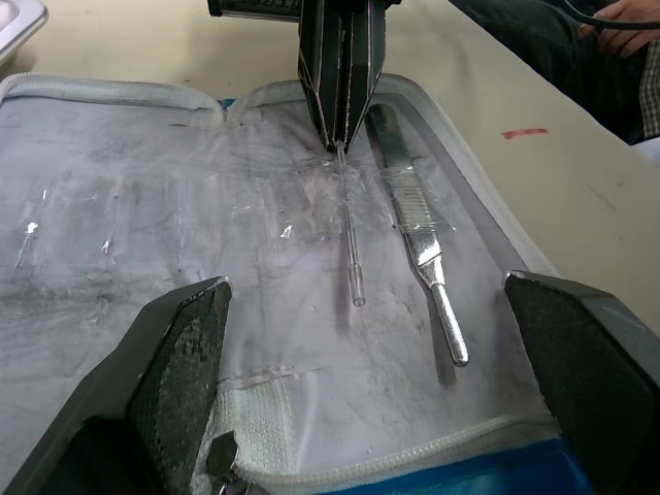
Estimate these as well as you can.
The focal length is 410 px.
The spot at (423, 361) — depth? (in mm) Leave out the unit. 90
depth from camera for the spot at (298, 410)
(in mm) Leave out the unit. 82
How far from the camera would you say the spot at (561, 162) is? (in mm) Leave out the unit. 152
What distance separates the spot at (102, 357) from the camera? (in mm) Leave out the unit. 85
Ranking the spot at (545, 399) and the spot at (99, 205) by distance from the camera, which comes out farther? spot at (99, 205)
Is the spot at (41, 373) less than 200 mm away from where the picture was taken? yes
